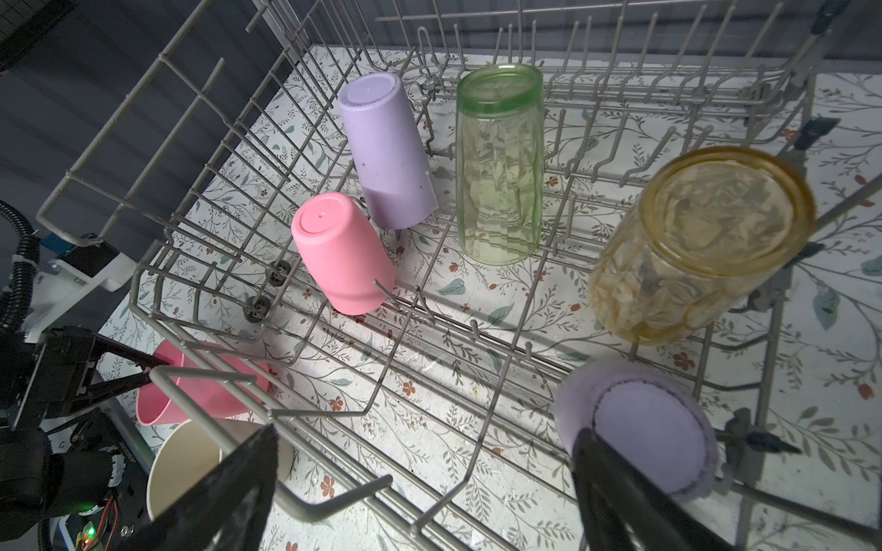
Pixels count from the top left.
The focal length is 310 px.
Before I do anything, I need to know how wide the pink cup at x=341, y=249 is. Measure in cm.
6.6
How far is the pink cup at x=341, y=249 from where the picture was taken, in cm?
26.1
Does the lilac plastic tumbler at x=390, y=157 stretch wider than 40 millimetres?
Yes
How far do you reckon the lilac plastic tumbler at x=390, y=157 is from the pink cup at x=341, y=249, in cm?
9.2
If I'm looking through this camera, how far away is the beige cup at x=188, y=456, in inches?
11.4
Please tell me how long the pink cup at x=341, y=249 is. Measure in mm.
116
